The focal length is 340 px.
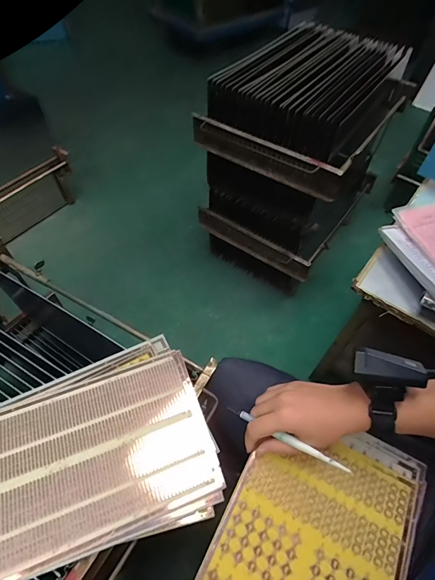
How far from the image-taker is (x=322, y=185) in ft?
2.554

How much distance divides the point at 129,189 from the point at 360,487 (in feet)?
4.804

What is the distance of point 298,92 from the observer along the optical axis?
0.719 metres

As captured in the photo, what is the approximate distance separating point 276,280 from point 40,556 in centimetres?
94.7

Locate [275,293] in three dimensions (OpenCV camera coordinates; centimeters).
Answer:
(20.3, 1.2, 117.8)

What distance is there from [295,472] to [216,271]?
0.886 m

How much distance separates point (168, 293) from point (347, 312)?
0.600 meters

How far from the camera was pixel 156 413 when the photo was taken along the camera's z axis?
47.5cm

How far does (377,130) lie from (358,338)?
521 mm

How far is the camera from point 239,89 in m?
0.748

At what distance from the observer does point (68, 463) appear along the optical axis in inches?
17.01

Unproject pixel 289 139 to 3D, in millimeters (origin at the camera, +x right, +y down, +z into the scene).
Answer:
(159, -331, 744)

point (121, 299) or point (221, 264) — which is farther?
point (221, 264)

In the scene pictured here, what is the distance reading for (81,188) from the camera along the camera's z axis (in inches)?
61.23

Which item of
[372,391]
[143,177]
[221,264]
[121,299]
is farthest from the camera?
[143,177]

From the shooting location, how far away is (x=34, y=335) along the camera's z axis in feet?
2.667

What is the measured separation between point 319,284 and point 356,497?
79.4 centimetres

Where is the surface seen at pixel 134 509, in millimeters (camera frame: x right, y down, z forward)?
(-100, 265, 407)

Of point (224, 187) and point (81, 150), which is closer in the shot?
point (224, 187)

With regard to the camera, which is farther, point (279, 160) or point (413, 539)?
point (279, 160)

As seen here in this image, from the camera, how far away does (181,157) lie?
4.589ft

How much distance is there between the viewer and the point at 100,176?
154.6 centimetres

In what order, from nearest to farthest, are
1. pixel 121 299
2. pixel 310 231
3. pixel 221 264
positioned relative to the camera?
1. pixel 310 231
2. pixel 121 299
3. pixel 221 264
